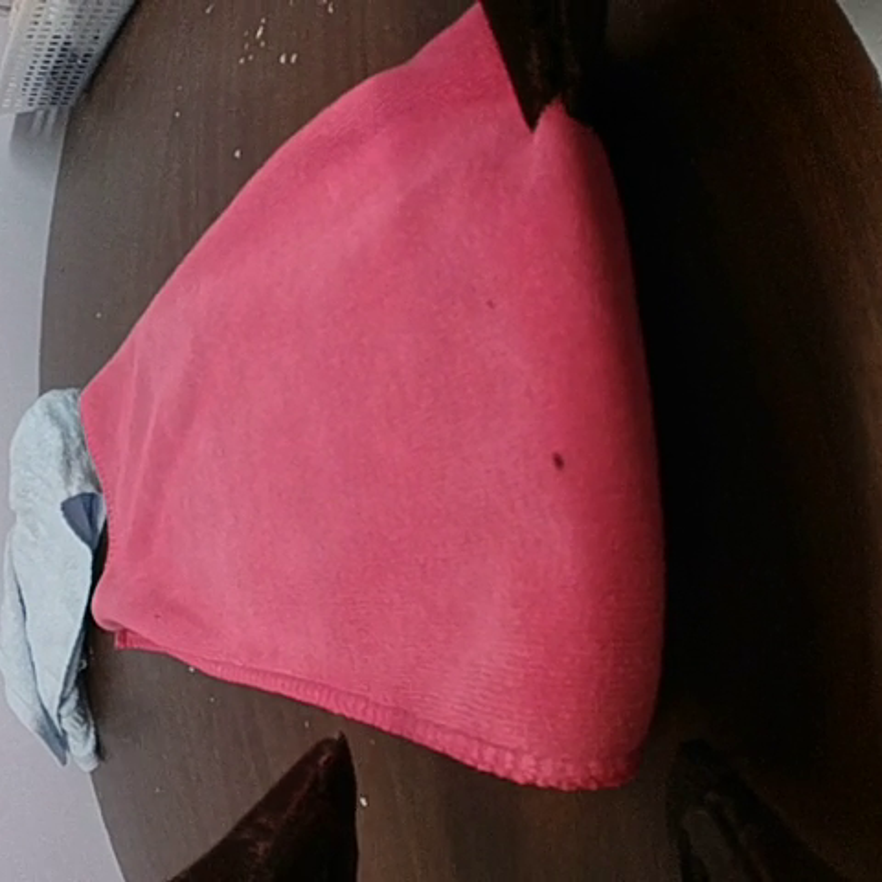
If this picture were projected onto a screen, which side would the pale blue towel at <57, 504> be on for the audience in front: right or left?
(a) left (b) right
a
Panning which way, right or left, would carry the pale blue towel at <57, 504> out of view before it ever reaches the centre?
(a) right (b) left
a
